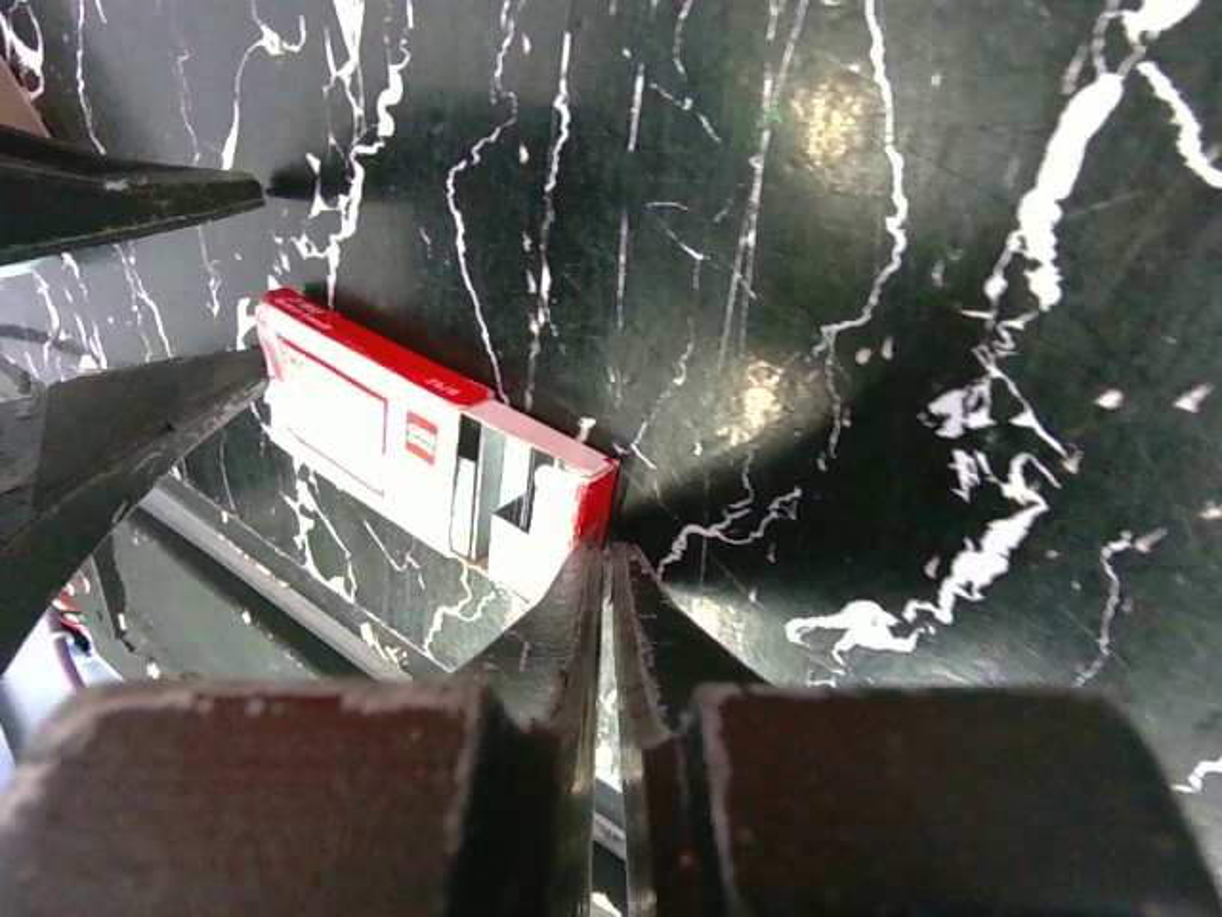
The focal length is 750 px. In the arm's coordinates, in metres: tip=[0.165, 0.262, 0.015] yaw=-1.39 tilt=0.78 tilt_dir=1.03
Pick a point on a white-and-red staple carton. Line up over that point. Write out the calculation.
White-and-red staple carton: pixel (493, 488)
Where the gripper would land: (624, 554)
Error right in the image ≈ -0.025 m
Error up in the image ≈ 0.012 m
Image right, in the arm's axes = (cos(yaw), sin(yaw)) = (cos(-1.39), sin(-1.39)) = (0.180, -0.984)
Image up, in the arm's axes = (-sin(yaw), cos(yaw)) = (0.984, 0.180)
Move = error right · image right + error up · image up = -0.025 · (0.180, -0.984) + 0.012 · (0.984, 0.180) = (0.007, 0.027) m
Goal = tip + move = (0.165, 0.262) + (0.007, 0.027) = (0.172, 0.289) m
Distance to move = √(0.007² + 0.027²) = 0.028 m
Already lined up (within 0.02 m)? 0.028 ≥ 0.02, so no
